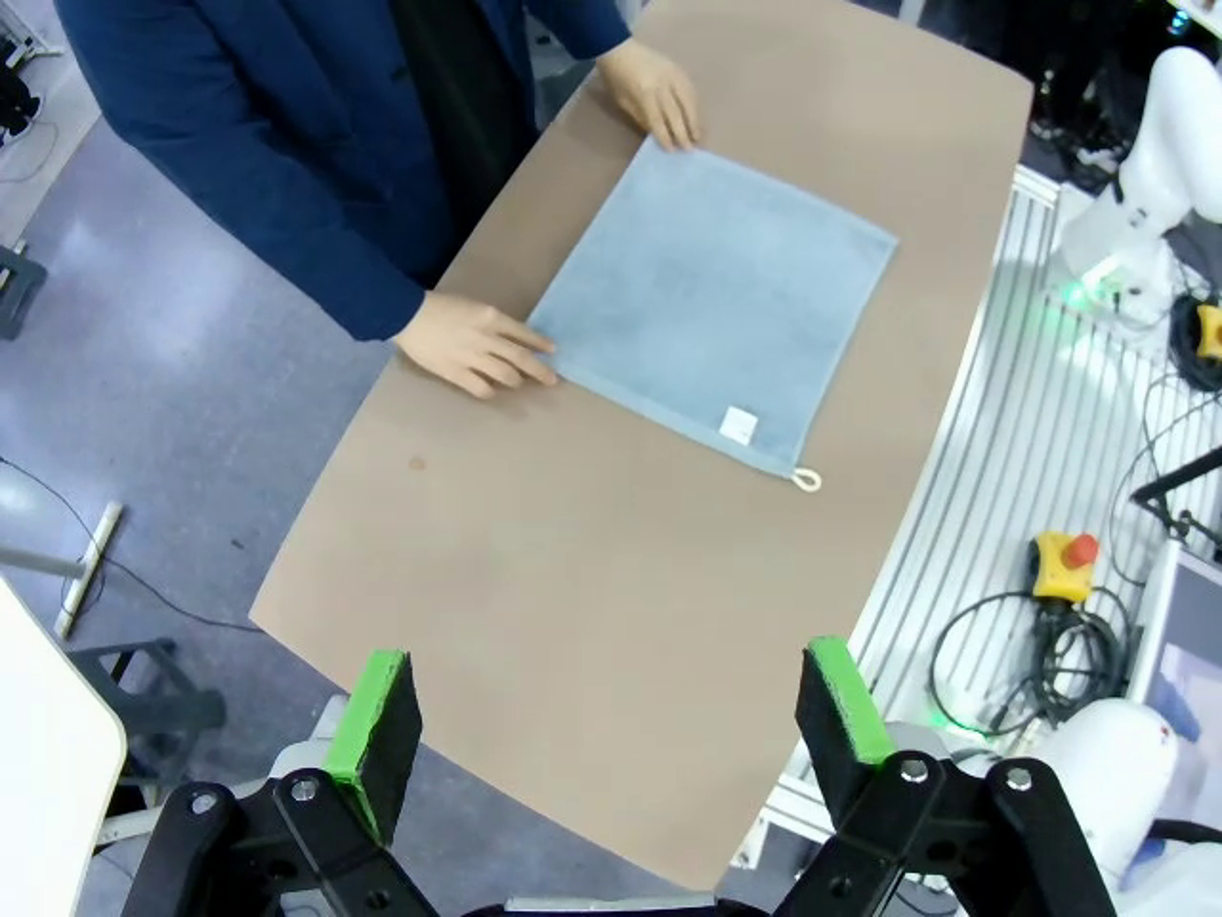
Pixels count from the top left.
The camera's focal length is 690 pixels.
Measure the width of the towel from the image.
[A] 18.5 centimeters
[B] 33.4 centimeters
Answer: [B]
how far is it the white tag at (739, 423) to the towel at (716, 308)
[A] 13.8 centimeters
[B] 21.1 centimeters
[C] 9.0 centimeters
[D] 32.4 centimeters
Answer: [A]
